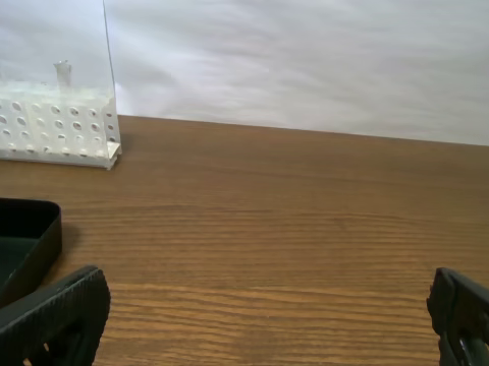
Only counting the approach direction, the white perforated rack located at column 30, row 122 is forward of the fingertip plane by 29.9 cm.
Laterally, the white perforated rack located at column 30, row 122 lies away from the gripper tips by 31.7 cm to the left.
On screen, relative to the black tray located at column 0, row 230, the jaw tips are lower.
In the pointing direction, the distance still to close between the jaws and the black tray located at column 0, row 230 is 15.8 cm.
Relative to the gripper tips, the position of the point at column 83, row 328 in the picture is lower.
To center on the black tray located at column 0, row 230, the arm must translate left.
